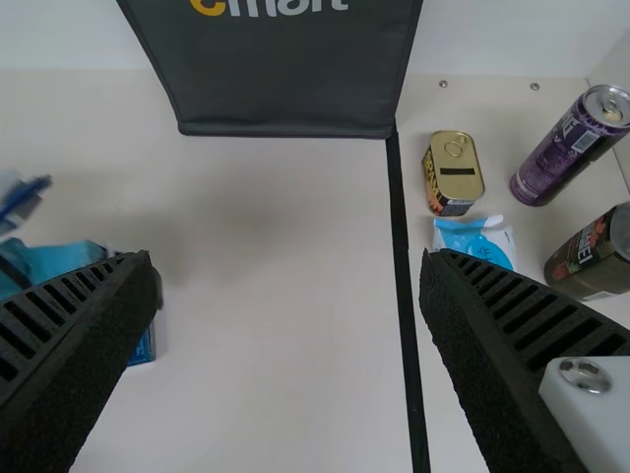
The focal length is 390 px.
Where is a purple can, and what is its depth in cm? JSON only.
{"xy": [596, 122], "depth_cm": 37.2}
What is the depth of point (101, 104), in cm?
56.2
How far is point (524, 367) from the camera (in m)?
0.069
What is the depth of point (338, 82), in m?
0.460
